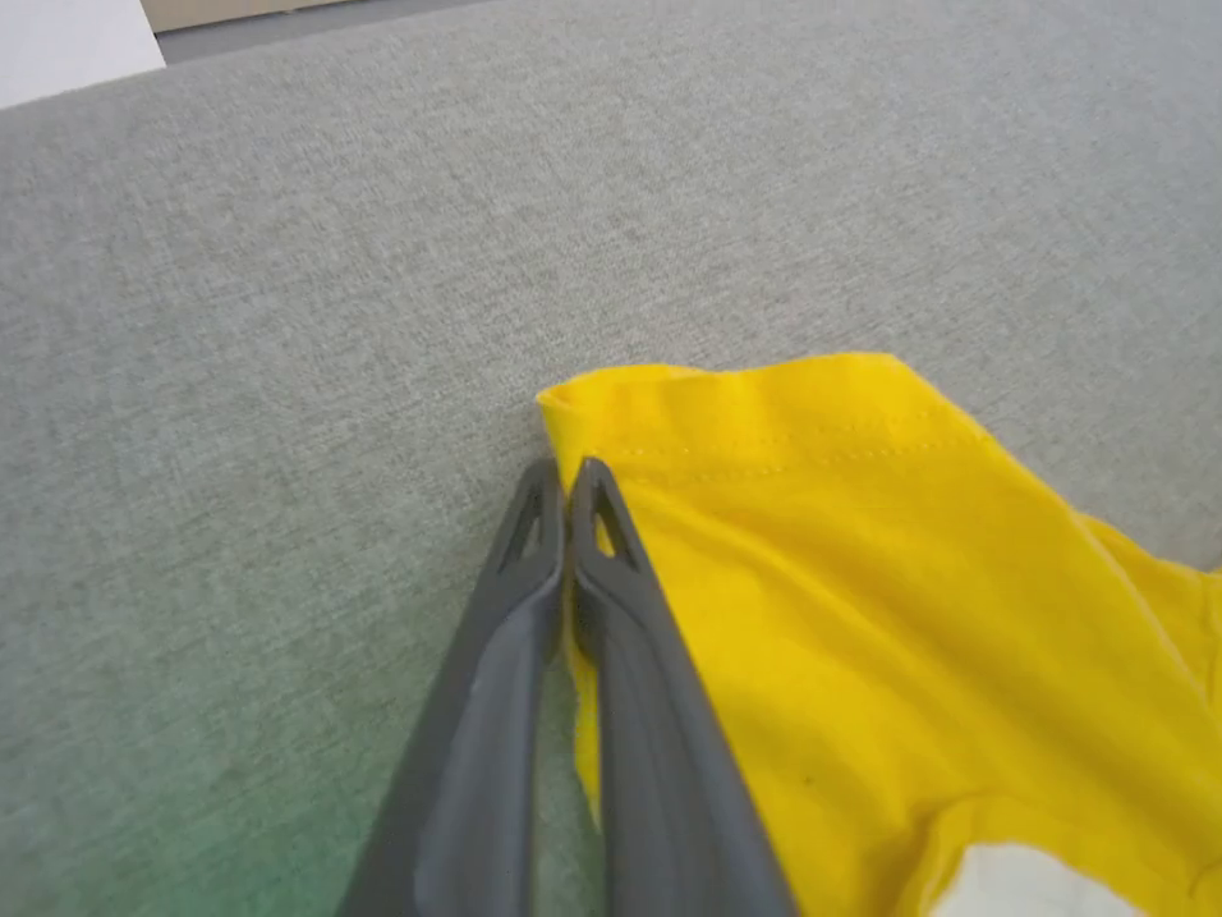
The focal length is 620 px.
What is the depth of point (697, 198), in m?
0.135
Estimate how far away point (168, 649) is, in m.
0.085
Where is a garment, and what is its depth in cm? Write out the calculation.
Pixel: (991, 682)
Edge pixels: (951, 404), (951, 875)
Span in pixels = 875 − 404 = 471 px
Actual span ≈ 8.1 cm
Distance = focal length × actual span ÷ span in pixels = 620 × 8.1 ÷ 471 = 10.7 cm
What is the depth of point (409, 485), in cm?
10.0
